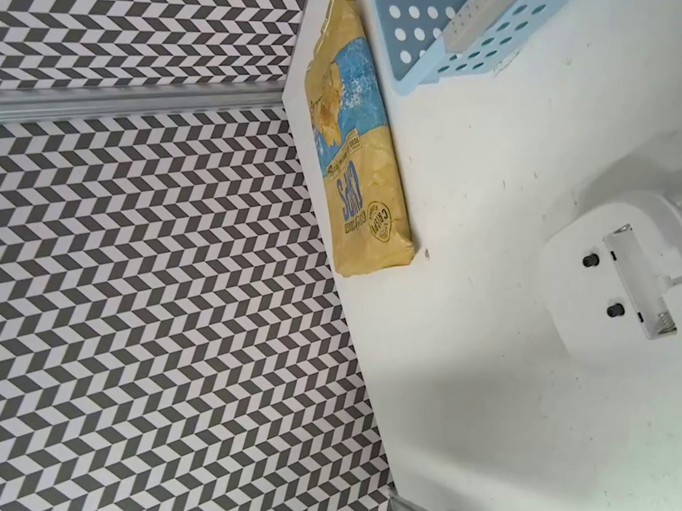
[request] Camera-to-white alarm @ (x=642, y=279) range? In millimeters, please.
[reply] It's about 198 millimeters away.
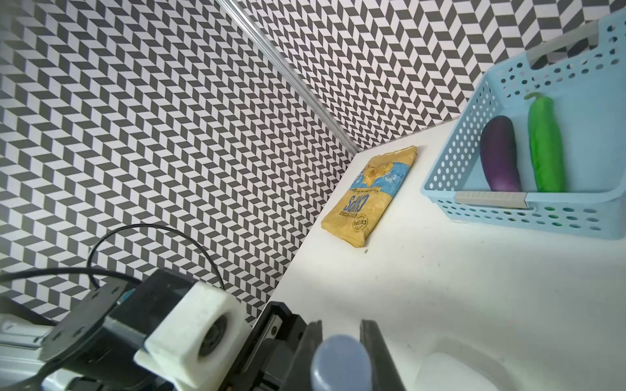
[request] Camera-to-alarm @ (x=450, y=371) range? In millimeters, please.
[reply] It's about 222 millimeters away.
